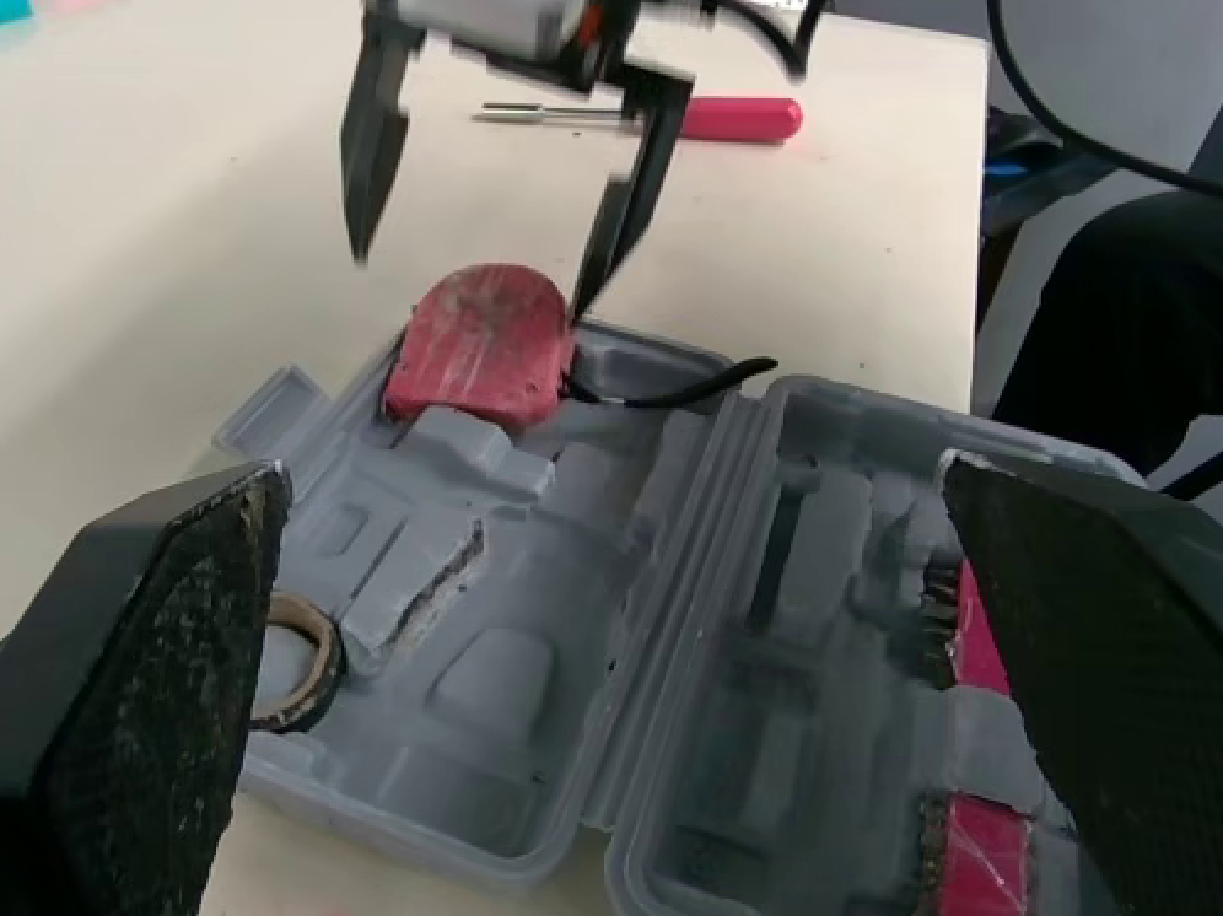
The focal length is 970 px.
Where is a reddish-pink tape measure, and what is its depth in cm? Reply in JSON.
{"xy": [475, 337], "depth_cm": 33.2}
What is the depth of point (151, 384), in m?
0.350
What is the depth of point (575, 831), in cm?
20.5
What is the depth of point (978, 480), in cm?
9.9
